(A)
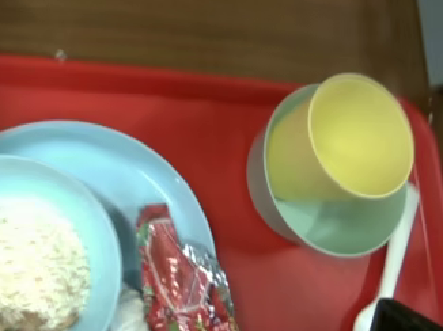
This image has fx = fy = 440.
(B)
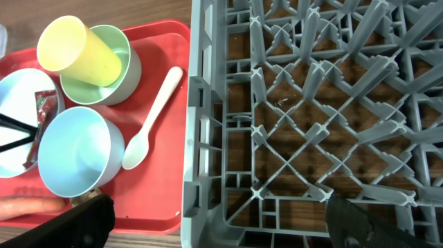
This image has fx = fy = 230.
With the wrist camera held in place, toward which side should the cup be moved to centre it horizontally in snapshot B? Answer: right
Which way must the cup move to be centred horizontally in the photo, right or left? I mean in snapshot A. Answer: left
